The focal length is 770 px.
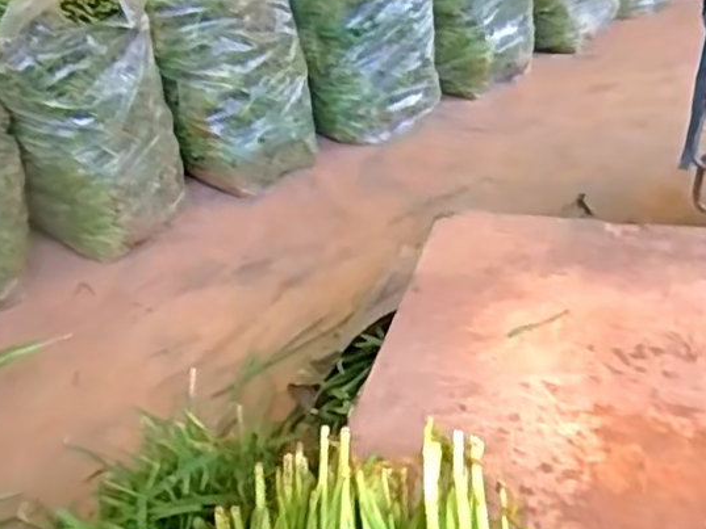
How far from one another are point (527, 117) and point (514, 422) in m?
1.352

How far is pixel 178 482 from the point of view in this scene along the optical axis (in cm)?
77.1

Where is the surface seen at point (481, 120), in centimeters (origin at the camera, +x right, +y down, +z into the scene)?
(29.8, -33.7, 181.2)

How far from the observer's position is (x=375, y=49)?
5.405 feet

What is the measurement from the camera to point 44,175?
131.0cm

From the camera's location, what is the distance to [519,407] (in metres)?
0.567

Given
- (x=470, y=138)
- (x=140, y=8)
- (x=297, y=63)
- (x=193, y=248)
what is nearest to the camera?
(x=140, y=8)

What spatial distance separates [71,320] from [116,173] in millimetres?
269

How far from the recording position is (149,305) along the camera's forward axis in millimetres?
1315

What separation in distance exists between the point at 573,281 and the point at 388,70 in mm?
1073

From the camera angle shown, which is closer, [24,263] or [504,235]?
[504,235]

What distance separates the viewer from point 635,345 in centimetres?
61.1

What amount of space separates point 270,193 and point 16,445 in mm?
712

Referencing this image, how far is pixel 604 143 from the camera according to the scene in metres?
1.646

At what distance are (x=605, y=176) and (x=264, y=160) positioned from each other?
667mm

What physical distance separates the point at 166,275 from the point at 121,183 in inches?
7.25

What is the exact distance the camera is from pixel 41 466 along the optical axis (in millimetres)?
1032

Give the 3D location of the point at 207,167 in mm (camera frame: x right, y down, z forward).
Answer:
(-299, -200, 1558)

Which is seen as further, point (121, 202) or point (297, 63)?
point (297, 63)

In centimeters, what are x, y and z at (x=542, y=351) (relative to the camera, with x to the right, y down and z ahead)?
(14.4, 6.6, 61.5)

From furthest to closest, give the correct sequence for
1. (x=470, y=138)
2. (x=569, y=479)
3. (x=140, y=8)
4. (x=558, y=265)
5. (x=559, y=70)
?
(x=559, y=70), (x=470, y=138), (x=140, y=8), (x=558, y=265), (x=569, y=479)

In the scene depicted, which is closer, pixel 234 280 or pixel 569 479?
pixel 569 479

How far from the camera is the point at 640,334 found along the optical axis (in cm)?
62.1
